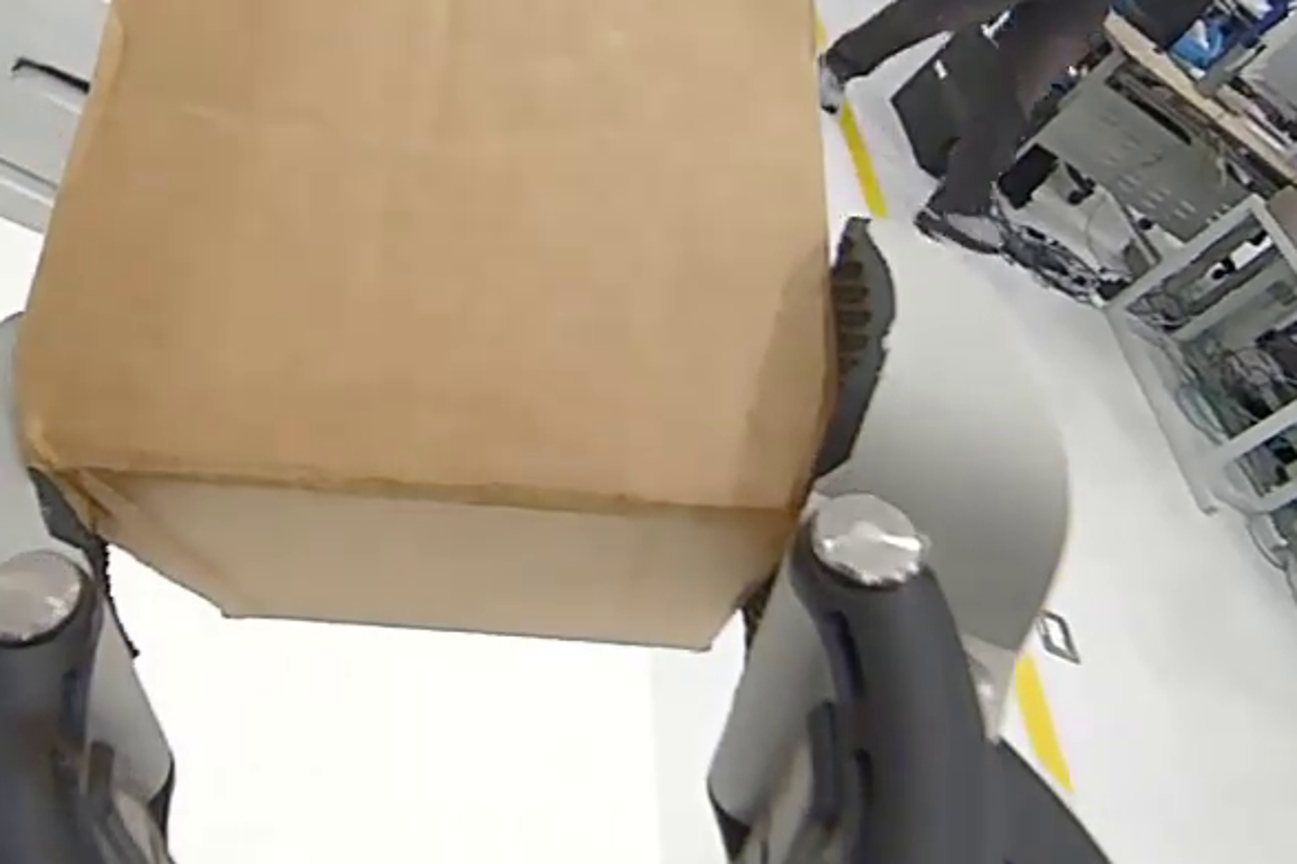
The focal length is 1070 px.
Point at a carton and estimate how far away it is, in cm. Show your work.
Location: (436, 246)
Opposite edges: (45, 239), (829, 259)
Apparent size = sqrt((829 - 45)^2 + (259 - 239)^2) = 784 px
True size: about 7.9 cm
Distance = focal length * true size / apparent size = 1070 * 7.9 / 784 = 10.8 cm
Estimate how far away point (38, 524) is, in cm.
9.5
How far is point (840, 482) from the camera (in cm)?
8.8
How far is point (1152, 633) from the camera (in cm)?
255.6
